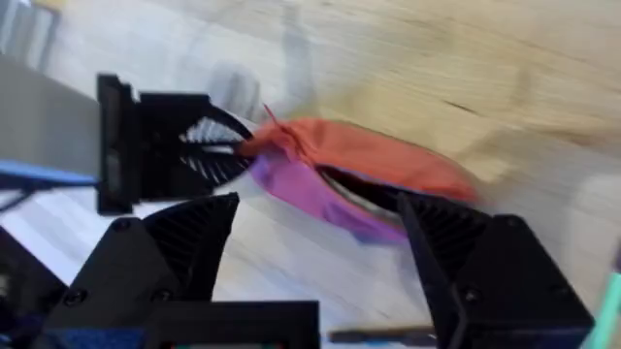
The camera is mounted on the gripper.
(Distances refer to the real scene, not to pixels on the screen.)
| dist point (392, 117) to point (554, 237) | 0.169 metres |
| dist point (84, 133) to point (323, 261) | 0.249 metres |
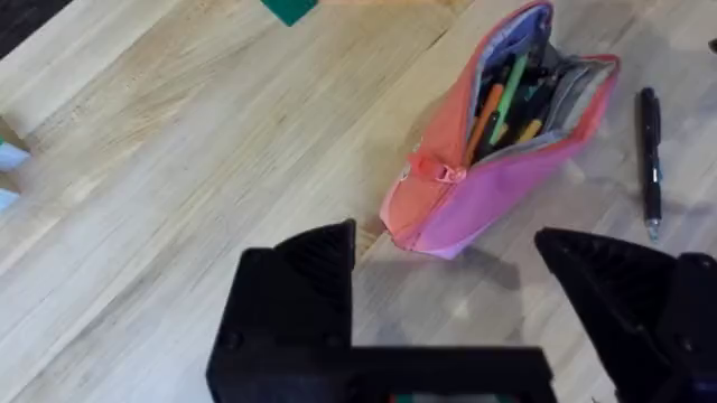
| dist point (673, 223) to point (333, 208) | 0.307 metres |
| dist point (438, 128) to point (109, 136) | 0.315 metres |
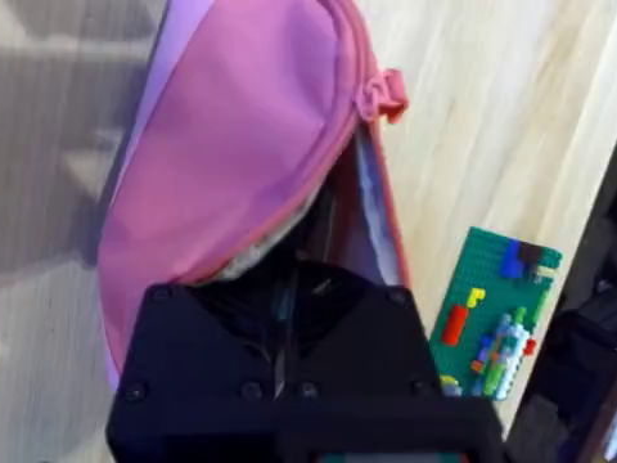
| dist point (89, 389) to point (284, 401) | 0.156 metres |
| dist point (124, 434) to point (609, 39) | 0.491 metres |
